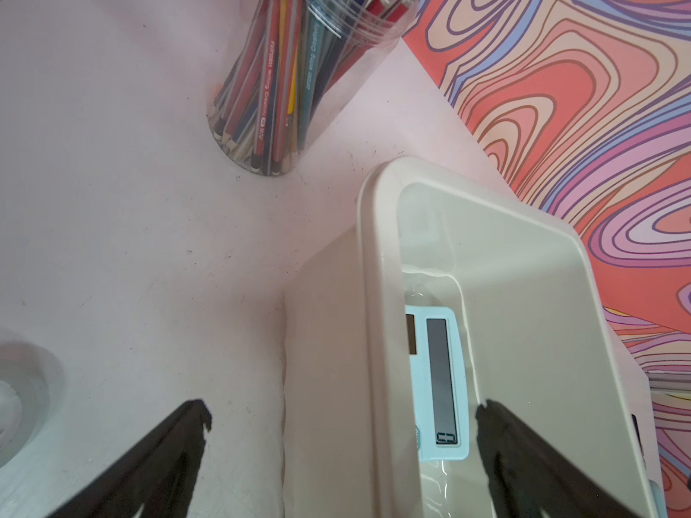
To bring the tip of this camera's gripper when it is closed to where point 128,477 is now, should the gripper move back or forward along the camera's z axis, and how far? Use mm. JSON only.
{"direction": "back", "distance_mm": 31}

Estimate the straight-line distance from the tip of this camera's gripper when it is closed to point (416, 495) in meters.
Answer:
0.038

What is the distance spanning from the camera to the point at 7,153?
0.516 ft

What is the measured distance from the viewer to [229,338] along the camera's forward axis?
202 millimetres

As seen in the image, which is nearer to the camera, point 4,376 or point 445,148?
point 4,376

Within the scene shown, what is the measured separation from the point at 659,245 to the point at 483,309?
1.658 feet

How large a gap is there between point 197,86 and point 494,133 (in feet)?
1.562

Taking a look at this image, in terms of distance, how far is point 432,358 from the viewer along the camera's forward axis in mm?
240

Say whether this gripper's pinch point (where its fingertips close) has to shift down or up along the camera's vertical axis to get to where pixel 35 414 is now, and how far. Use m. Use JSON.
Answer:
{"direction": "down", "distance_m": 0.019}

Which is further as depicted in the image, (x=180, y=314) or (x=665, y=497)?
(x=665, y=497)

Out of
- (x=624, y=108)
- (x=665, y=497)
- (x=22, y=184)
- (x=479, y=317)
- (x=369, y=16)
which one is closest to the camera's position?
(x=369, y=16)

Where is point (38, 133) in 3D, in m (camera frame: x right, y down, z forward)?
(-0.184, -0.070, 0.167)

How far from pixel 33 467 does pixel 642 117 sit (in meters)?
0.700

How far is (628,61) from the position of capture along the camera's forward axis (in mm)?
382

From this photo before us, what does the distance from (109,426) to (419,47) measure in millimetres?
561

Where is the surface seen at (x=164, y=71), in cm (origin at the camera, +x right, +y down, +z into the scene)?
(-14.0, -13.6, 21.7)

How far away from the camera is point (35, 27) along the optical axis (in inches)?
6.98

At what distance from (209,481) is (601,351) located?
0.281 meters

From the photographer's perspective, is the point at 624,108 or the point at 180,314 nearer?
the point at 180,314

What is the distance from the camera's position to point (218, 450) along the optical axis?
0.604 ft

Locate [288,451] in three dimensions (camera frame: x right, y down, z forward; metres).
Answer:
(-0.039, 0.122, 0.197)

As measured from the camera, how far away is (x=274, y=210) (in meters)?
0.245

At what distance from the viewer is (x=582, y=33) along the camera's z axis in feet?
1.240

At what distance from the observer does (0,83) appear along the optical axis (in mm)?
162

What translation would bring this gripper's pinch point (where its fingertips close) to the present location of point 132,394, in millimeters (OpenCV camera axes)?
(-122, 25, 70)

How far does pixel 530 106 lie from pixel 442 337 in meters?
0.414

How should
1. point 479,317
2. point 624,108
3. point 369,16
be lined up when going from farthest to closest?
point 624,108 > point 479,317 > point 369,16
